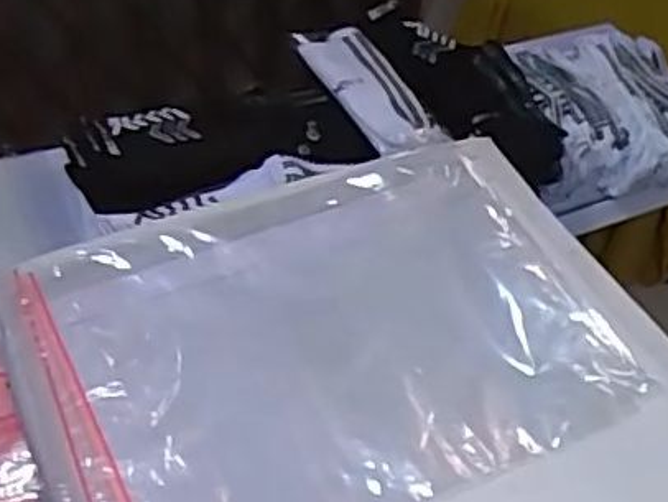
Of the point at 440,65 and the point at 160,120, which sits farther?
the point at 440,65

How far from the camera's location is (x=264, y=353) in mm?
708

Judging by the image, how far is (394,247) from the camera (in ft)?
2.500

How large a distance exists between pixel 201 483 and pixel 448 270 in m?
0.259

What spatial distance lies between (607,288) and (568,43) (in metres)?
0.424

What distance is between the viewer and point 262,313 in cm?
72.6

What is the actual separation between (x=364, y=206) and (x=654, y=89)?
17.07 inches

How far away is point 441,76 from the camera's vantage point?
101.8cm

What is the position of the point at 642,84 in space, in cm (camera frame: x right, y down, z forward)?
(33.6, -18.1, 103.2)

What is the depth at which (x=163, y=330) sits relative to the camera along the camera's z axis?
70.8cm

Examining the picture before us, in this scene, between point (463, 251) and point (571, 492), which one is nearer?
point (571, 492)

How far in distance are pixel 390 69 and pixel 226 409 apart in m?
0.458

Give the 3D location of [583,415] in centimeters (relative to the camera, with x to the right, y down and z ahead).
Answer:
(18.1, 11.9, 68.2)

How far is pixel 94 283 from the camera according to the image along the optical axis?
0.722 meters

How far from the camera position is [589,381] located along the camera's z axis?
69.6 cm

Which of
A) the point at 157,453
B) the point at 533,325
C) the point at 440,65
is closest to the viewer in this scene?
the point at 157,453

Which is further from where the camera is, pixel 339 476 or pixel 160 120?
pixel 160 120

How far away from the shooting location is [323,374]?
700mm

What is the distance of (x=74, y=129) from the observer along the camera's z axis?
91.2 centimetres

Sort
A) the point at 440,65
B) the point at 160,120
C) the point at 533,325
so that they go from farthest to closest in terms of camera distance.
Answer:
the point at 440,65, the point at 160,120, the point at 533,325

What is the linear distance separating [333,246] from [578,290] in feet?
0.652

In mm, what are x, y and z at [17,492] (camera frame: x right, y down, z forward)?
(-244, 186, 725)

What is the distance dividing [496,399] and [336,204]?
21.0 centimetres
